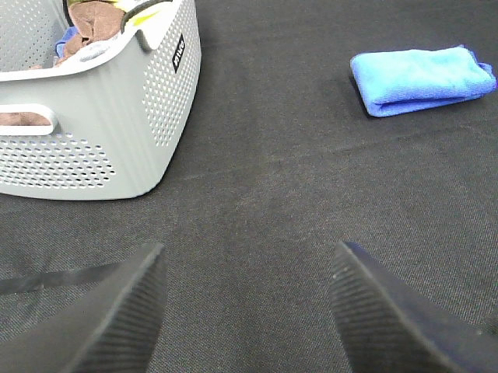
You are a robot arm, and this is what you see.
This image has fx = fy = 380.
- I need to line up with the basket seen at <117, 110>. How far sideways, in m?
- Left: 0.12 metres.
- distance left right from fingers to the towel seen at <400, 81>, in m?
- Right: 0.20 metres.
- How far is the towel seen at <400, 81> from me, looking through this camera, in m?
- ~0.50 metres.
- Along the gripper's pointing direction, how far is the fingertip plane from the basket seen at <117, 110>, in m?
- ~0.26 metres.
